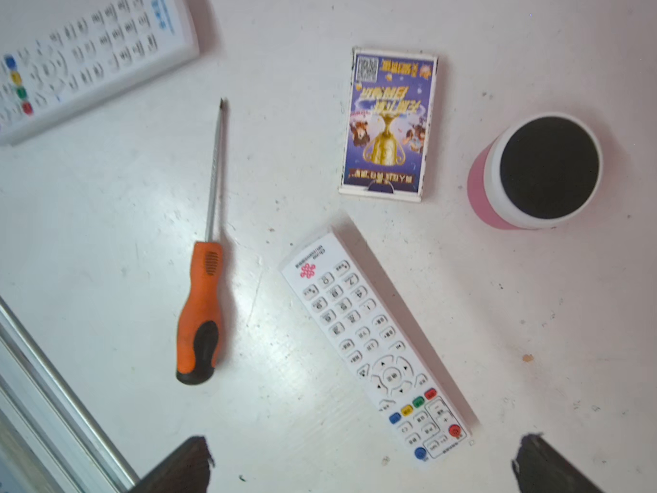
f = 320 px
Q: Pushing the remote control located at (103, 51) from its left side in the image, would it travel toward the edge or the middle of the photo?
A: the middle
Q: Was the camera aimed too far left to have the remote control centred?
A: no
